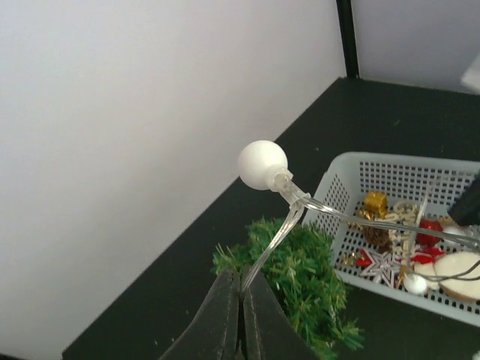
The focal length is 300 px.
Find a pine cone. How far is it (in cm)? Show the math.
Pixel: (376, 236)
Edges: (367, 241), (388, 234)
Size in the image = √((388 − 367)² + (241 − 234)²) = 22 px
Actual size ≈ 3.8 cm
Depth = focal length × actual size / size in the image = 300 × 3.8 / 22 = 51.8 cm
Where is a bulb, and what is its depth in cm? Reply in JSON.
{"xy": [415, 284], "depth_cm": 46.8}
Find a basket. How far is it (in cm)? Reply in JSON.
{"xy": [354, 174], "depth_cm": 61.9}
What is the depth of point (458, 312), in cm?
36.9
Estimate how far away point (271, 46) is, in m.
0.748
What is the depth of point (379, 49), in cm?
87.7
